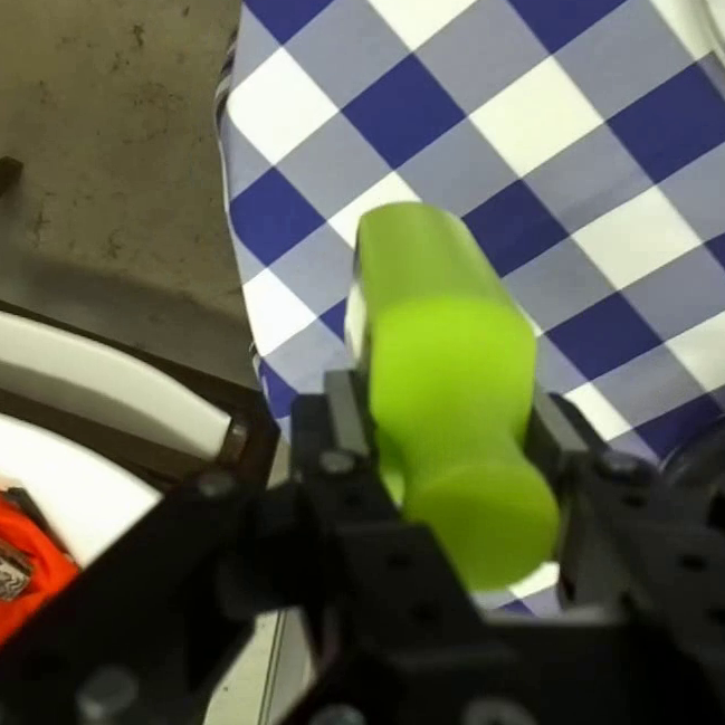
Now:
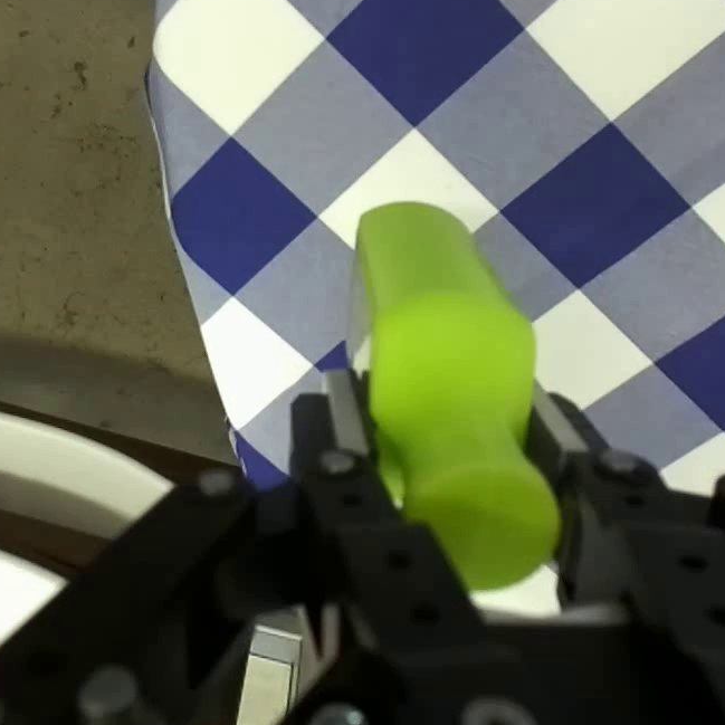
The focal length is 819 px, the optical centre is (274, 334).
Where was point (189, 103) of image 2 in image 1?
[248, 143]
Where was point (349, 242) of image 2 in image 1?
[350, 242]
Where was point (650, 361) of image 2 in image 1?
[540, 330]
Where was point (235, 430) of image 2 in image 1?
[259, 357]
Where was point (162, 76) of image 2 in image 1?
[232, 124]
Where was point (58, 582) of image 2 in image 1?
[108, 466]
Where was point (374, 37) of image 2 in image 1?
[375, 111]
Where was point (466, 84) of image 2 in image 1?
[428, 146]
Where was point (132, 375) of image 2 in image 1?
[164, 304]
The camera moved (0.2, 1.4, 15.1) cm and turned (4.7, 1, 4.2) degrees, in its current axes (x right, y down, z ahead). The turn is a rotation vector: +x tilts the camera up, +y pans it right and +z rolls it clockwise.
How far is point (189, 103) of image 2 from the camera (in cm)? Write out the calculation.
Same point in image 1: (248, 143)
Lens distortion: small
Corrected for the turn = (248, 143) rotated by (-4.7, -1, -4.2) degrees = (223, 215)
Shift in y = 215 - 103 = 112 px
Pixels from centre = 215 - 334 = -119 px
Depth = (focal length · move down - pixels from centre · move ahead) / shift = (819 · 1.4 - (-119) · 15.1) / 112 = (1146.6 - (-1796.9)) / 112 = 2943.5 / 112 = 26.3 cm
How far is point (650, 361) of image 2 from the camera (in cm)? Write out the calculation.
Same point in image 1: (540, 330)
Lens distortion: small
Corrected for the turn = (540, 330) rotated by (-4.7, -1, -4.2) degrees = (526, 378)
Shift in x = 526 - 650 = -124 px
Pixels from centre = 526 - 274 = 252 px
Depth = (focal length · move right - pixels from centre · move ahead) / shift = (819 · 0.2 - 252 · 15.1) / (-124) = (163.8 - 3805.2) / (-124) = -3641.4 / (-124) = 29.4 cm
